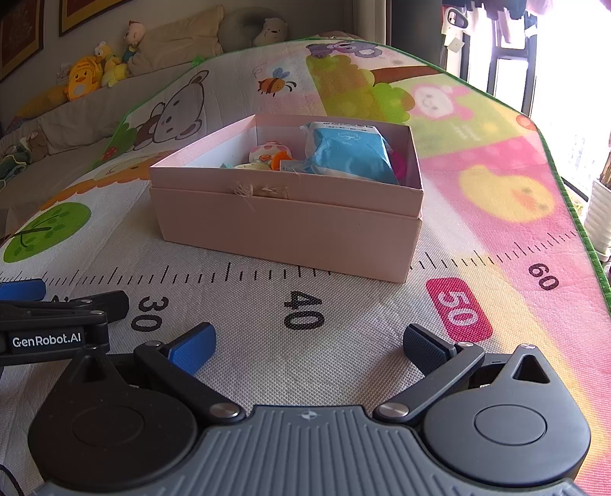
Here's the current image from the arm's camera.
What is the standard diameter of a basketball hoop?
About 46 cm (18 inches)

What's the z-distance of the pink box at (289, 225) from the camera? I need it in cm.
18.5

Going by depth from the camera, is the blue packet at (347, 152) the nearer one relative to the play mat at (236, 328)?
No.

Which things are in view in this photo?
The view includes an open box holding a packet and other small items, a printed mat, a sofa with plush toys, and a gripper.

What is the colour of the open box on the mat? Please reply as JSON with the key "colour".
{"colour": "pink"}

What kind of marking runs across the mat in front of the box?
A ruler scale with numbers

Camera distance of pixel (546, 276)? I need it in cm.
18.0

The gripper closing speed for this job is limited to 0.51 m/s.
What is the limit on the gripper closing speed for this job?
The gripper closing speed is limited to 0.51 m/s.

